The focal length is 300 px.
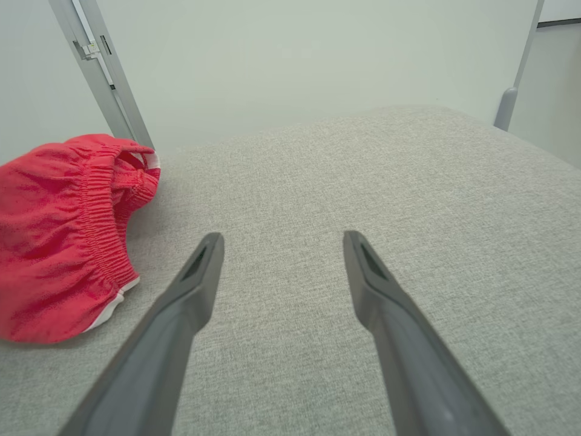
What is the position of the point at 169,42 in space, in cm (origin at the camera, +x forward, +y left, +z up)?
(58.5, 24.6, 35.7)

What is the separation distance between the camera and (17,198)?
167 millimetres

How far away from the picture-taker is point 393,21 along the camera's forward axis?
0.656 metres

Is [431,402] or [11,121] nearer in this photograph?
[431,402]

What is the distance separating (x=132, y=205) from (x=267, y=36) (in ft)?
1.815

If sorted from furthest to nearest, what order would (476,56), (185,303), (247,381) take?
(476,56), (247,381), (185,303)

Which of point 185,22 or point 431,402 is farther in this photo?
point 185,22

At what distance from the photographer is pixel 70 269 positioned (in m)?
0.172

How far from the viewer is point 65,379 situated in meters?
0.163

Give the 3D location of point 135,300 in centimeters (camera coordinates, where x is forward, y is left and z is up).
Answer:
(20.0, 10.7, -5.7)

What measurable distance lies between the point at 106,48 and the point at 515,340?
2.482ft

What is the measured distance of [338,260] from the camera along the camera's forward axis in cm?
21.6

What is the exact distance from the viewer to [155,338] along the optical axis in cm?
6.6

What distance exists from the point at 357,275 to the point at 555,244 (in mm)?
206

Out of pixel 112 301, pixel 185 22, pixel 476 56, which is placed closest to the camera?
pixel 112 301

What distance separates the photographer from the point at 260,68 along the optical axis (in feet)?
2.138

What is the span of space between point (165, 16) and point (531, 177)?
0.648 m

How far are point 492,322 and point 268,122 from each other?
64.5 cm

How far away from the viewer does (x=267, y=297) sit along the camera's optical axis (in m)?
0.196

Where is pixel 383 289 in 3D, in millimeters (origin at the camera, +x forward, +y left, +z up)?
(82, -25, -19)

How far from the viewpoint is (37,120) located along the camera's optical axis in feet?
2.000

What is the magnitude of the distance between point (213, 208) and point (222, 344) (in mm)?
132

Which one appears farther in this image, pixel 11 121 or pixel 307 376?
pixel 11 121
